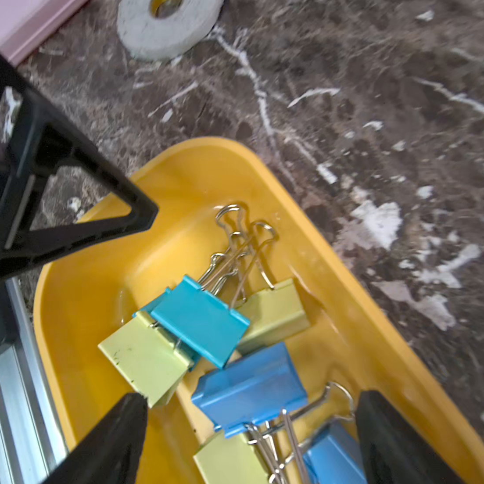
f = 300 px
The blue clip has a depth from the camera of 15.2 cm.
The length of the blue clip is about 5.4 cm.
